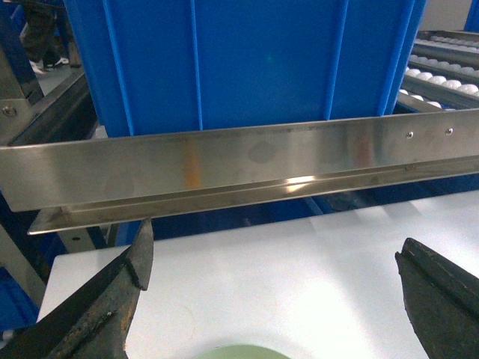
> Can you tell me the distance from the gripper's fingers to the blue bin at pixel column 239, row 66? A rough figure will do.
0.22 meters
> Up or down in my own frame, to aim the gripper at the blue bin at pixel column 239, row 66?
up
